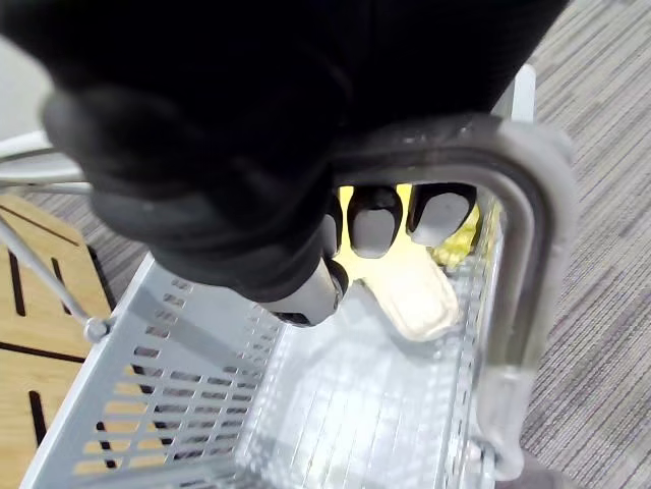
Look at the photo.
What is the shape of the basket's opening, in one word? Rectangular
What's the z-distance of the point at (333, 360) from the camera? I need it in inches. 14.2 inches.
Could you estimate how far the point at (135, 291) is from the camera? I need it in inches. 9.3 inches.
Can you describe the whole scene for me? A black robotic hand with grey fingertips is holding a yellow and cream object over a light grey plastic basket with slotted sides. The basket has a grey handle and stands near a slotted wooden surface, with streaky carpet on the right.
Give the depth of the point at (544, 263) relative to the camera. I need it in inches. 2.7 inches.
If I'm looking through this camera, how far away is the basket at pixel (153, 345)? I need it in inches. 9.9 inches.
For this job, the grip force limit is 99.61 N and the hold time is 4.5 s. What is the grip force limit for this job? 99.61 N
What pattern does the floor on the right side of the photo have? It has thin, uneven streaks in grey and muted purple tones.
